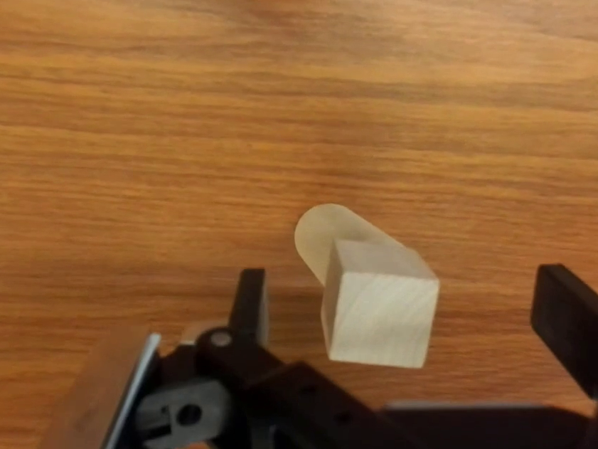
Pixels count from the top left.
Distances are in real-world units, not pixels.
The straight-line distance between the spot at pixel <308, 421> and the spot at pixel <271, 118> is 16.6 centimetres.
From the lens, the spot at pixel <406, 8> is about 21.9 centimetres away.
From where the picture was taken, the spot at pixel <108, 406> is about 9.4 centimetres away.
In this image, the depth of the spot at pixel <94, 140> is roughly 23.1 centimetres.
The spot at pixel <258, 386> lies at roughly 9.4 centimetres from the camera.
